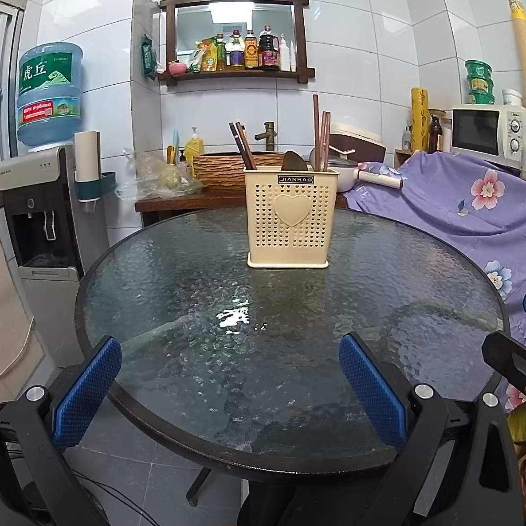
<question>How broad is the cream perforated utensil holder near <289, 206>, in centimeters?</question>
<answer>13.0 centimeters</answer>
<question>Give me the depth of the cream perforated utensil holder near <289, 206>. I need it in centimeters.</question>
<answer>38.9 centimeters</answer>
